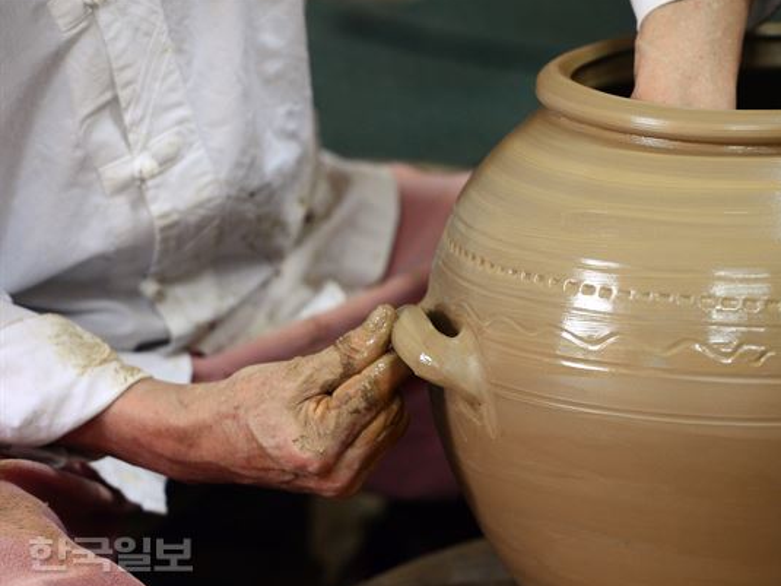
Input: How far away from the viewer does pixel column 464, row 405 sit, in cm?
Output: About 114.8cm.
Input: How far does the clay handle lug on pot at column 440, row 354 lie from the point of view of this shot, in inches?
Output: About 44.7in.
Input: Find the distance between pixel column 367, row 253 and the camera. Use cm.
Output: About 150.5cm.
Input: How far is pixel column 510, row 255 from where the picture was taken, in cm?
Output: About 112.6cm.
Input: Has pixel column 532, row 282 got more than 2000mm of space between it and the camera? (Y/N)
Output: N.
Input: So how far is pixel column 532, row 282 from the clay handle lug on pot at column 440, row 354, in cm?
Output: About 6.9cm.
